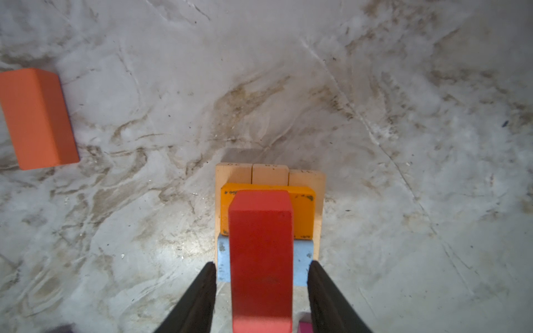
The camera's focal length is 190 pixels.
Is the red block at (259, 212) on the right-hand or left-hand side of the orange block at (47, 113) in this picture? right
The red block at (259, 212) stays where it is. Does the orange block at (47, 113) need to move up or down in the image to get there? down
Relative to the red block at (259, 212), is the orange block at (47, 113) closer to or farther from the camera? farther
